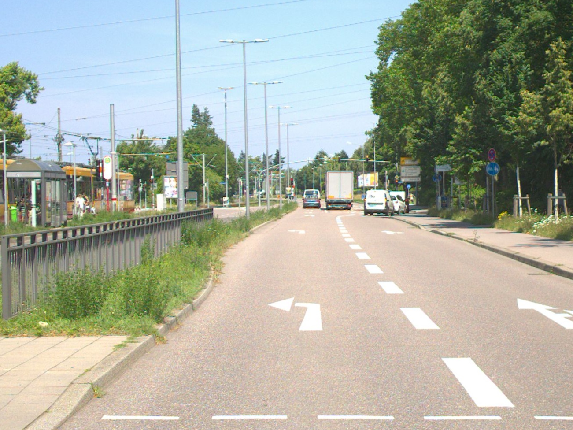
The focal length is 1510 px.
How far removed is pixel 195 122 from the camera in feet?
138

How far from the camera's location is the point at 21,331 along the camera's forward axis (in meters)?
14.6

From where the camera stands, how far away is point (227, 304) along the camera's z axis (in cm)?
2011

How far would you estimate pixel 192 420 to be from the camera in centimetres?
999

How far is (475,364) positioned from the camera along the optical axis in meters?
13.1

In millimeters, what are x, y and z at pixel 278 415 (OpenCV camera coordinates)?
(-56, 1346, 10195)

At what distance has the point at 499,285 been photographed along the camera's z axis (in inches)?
978

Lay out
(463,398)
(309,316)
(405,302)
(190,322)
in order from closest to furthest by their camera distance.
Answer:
(463,398)
(190,322)
(309,316)
(405,302)

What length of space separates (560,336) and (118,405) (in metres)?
6.50

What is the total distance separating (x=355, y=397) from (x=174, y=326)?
16.0 feet

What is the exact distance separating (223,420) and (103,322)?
536cm

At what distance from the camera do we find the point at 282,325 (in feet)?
55.4

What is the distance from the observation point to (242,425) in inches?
383

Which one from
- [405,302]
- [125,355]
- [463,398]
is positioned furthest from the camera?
[405,302]

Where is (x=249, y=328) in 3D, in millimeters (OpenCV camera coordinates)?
(-416, 1241, 16740)

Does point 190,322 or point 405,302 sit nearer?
point 190,322

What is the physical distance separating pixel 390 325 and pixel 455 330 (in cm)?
93

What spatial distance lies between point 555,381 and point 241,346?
3.77 meters

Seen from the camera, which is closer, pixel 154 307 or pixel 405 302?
pixel 154 307

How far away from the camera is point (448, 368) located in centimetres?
1280

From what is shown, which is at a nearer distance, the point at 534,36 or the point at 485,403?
the point at 485,403

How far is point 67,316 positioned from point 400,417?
6.41 meters

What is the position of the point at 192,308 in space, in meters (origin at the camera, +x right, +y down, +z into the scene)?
(-1.11, 1.10, 17.97)
